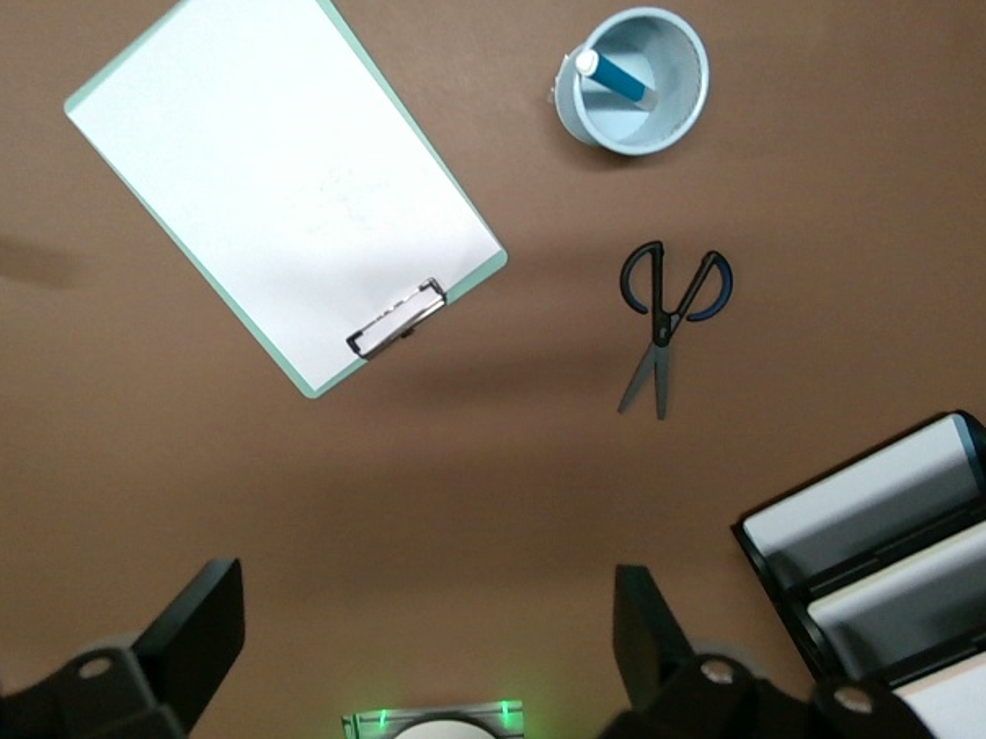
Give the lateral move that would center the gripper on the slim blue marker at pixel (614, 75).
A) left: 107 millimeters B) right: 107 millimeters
B

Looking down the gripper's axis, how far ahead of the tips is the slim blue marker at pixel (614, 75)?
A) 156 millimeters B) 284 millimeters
B

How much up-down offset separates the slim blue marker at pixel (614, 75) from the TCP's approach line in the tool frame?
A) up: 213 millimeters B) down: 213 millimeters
A

